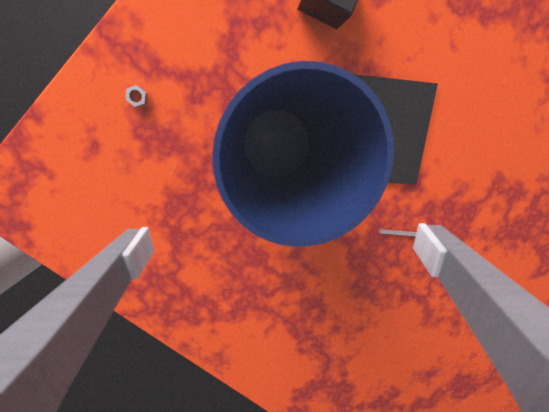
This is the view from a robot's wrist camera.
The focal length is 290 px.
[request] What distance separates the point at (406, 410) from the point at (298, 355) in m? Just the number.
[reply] 0.156
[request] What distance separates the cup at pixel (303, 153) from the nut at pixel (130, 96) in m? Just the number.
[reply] 0.135
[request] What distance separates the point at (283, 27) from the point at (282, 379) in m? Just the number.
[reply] 0.322
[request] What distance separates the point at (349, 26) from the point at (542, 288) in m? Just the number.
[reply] 0.330
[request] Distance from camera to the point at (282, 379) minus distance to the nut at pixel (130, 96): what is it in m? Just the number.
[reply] 0.093
